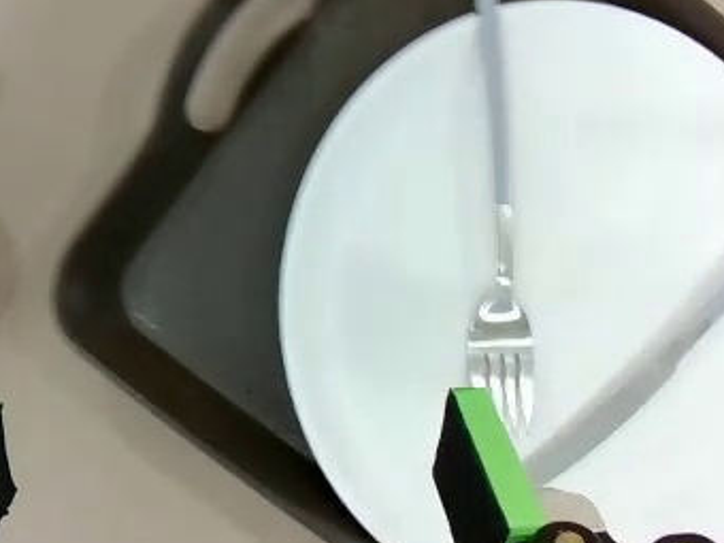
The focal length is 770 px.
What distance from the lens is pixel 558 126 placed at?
330 mm

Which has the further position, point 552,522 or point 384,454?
point 384,454

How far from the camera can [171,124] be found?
30.3 centimetres

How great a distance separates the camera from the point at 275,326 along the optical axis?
322mm

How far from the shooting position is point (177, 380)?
1.013 feet

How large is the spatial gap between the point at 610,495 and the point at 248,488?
6.19 inches

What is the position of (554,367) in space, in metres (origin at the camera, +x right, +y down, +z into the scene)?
(0.083, 0.041, 0.324)

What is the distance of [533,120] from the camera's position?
328 mm

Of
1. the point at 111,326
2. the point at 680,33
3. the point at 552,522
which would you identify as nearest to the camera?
the point at 552,522

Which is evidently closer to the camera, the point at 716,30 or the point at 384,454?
the point at 384,454

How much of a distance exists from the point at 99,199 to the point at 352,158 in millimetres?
113

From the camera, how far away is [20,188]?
0.321 metres

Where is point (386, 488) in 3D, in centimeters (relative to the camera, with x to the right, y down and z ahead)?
(1.1, 8.8, 30.5)

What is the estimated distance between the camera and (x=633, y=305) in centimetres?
33.0

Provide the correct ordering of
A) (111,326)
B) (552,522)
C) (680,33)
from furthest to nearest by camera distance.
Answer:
(680,33) > (111,326) > (552,522)

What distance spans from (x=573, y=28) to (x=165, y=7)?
0.187 meters

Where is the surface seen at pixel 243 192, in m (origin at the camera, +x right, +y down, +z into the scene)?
(-0.050, -0.033, 0.325)

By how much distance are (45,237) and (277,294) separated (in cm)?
10.7

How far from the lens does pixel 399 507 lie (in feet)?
1.001

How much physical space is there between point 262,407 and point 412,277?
8.2 cm

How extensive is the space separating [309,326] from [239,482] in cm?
7.8

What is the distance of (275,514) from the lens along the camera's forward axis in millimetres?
323

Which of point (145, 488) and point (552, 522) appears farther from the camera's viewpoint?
point (145, 488)
